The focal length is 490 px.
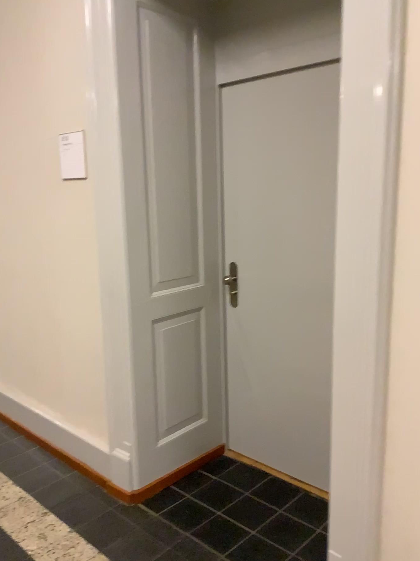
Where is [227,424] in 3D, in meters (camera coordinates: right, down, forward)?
(0.10, 0.82, 2.79)

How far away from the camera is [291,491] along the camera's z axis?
2.39m

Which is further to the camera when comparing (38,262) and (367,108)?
(38,262)

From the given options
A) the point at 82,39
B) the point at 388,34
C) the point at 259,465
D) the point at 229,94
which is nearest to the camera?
the point at 388,34

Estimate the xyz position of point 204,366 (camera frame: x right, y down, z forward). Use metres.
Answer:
(-0.03, 0.46, 2.61)

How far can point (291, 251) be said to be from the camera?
2.33m

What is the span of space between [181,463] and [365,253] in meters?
1.71

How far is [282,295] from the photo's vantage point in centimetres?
240

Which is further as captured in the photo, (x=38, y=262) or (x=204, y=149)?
(x=38, y=262)

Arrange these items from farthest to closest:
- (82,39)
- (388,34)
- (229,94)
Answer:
(229,94) > (82,39) > (388,34)

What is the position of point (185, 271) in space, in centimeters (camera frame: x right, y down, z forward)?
(-12, -4, 247)

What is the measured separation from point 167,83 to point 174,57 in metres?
0.13

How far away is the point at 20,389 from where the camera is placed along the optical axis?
3.15m

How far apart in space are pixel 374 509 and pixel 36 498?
65.2 inches

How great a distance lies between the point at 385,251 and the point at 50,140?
1823 mm

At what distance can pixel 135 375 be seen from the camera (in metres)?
2.29

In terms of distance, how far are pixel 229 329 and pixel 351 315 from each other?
134 centimetres

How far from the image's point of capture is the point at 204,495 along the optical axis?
2.37 meters

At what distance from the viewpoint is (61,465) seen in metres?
2.66

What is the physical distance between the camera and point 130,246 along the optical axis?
7.04 ft

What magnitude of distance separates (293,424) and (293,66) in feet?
5.57

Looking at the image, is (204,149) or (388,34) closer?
(388,34)

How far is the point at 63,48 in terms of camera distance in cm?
227
